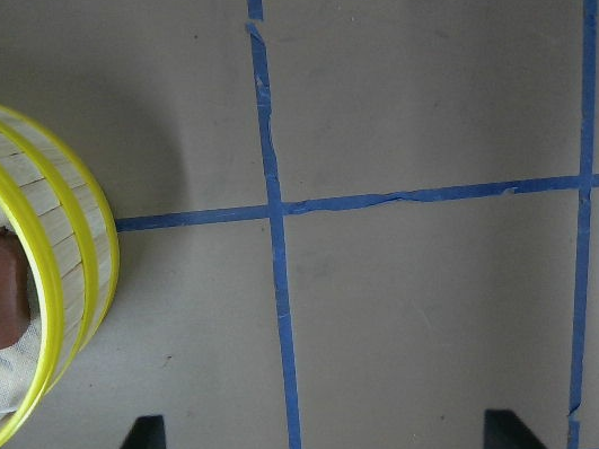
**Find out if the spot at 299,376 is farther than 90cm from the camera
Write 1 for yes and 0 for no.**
0

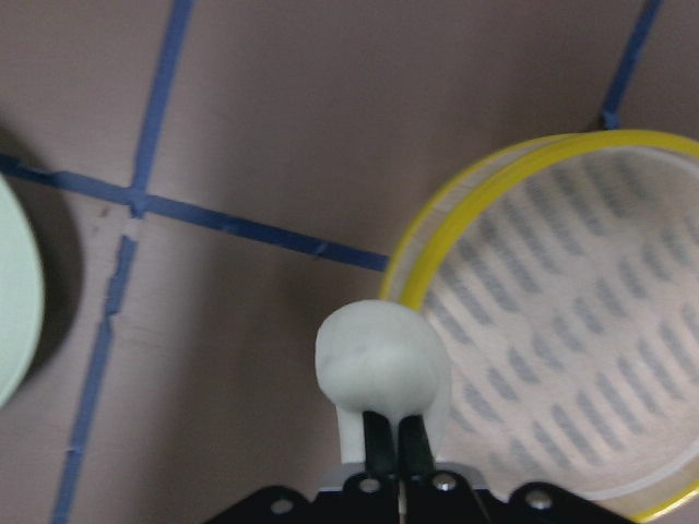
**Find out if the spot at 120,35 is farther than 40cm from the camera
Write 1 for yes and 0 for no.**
0

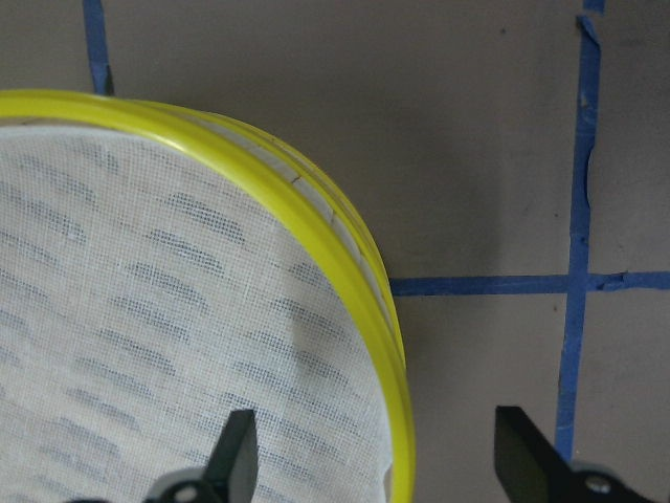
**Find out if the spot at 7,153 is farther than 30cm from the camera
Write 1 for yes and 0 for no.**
0

